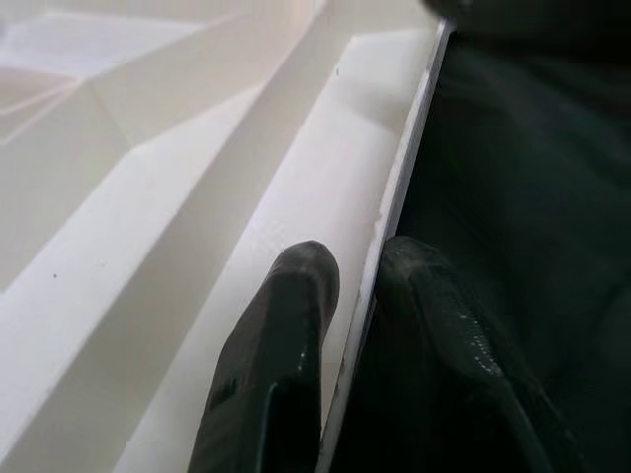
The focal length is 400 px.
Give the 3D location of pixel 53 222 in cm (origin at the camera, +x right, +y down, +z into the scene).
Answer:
(-10.7, -0.6, 16.0)

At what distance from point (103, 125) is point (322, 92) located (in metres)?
0.106

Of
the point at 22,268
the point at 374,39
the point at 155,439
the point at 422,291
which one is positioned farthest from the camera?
the point at 374,39

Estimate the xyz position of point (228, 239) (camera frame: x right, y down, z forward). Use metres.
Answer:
(-0.035, 0.001, 0.153)

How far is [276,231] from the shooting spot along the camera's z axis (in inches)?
6.11

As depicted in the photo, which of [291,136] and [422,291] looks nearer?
[422,291]

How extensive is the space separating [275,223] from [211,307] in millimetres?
42

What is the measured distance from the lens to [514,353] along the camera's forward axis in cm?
6.0

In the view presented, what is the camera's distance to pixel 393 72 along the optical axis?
20.3 cm

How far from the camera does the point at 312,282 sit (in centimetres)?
7.4

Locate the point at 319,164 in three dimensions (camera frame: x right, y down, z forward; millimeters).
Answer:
(0, -32, 177)

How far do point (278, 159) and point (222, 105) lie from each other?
0.047 meters

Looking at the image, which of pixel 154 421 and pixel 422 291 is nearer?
pixel 422 291

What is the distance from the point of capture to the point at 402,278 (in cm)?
7.8

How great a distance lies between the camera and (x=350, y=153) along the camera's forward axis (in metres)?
0.178

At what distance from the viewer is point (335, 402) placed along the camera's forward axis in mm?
77

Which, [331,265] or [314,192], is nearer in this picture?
[331,265]

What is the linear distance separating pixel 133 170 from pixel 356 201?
0.102 metres

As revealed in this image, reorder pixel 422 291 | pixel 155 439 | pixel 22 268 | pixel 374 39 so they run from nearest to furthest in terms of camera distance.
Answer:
pixel 422 291 < pixel 155 439 < pixel 22 268 < pixel 374 39

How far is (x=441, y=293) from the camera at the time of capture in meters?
0.070

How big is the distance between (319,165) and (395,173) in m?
0.069

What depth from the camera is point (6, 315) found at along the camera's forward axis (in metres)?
0.136

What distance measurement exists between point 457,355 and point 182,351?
9.2cm
